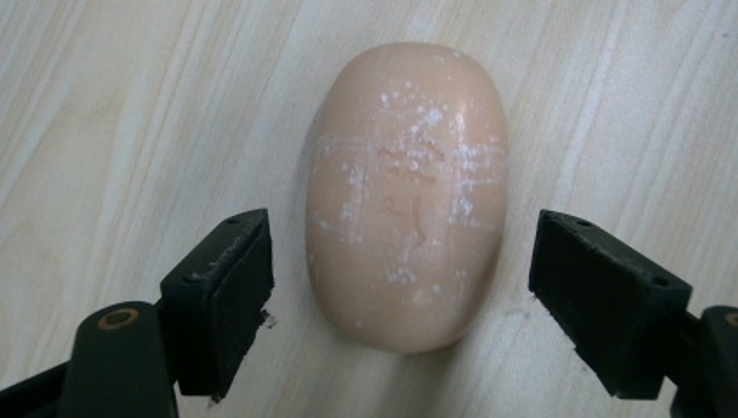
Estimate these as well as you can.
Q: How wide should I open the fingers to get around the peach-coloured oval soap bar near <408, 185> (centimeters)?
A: It measures about 5.5 centimeters.
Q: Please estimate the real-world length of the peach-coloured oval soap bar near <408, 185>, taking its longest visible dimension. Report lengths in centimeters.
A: I'd say 8.8 centimeters.
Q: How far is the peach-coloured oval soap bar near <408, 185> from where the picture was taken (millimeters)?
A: 102 millimeters.
